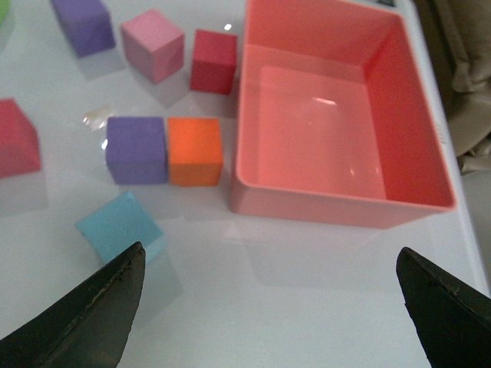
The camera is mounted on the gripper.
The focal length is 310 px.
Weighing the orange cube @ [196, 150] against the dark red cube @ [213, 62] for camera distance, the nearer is the orange cube.
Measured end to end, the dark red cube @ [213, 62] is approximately 3.1 in.
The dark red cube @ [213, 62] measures 2.2 in across.
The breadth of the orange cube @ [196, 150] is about 2.2 in.
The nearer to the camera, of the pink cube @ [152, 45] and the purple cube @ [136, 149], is the purple cube.
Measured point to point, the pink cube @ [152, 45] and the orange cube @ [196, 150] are 6.5 in apart.
